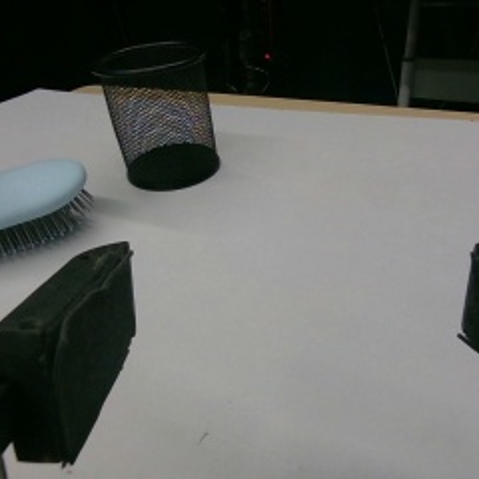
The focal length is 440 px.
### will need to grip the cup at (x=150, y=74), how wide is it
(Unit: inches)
2.9

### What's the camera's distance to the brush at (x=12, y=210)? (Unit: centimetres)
27.3

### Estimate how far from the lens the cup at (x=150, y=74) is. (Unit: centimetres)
30.4

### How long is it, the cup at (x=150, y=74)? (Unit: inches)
4.9

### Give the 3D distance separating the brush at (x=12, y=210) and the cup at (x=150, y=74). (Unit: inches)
5.1

